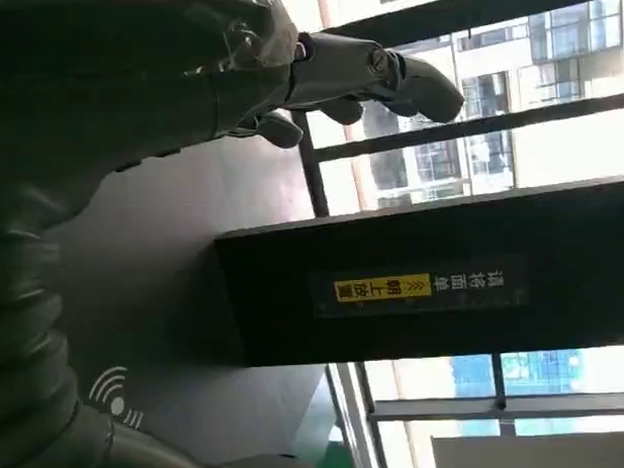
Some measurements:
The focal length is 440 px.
[request] Is distance camera to the spot at <237, 323> smaller than 200 millimeters? Answer yes or no.
[reply] no
[request] How far away does the point at <487, 286> sit from the point where this was shot? Answer in a sentence.
[reply] The camera is separated from the point at <487, 286> by 360 millimeters.
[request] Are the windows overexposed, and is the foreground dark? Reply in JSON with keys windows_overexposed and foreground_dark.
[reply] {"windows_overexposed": true, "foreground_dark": true}
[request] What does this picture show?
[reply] A tilted indoor view shows a dark robotic hand or gripper near a large black panel with a yellow and black label of Chinese characters, with bright windows and buildings behind it.
[request] What is the distance between the camera and the spot at <128, 213>? Answer in a sentence.
[reply] The spot at <128, 213> has a depth from the camera of 339 millimeters.
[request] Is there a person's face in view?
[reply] No, no face is visible.
[request] How distant is the point at <487, 286> from the spot at <237, 323>? Answer in a sentence.
[reply] Measured in 3D, the distance from the spot at <237, 323> to the point at <487, 286> is 257 millimeters.
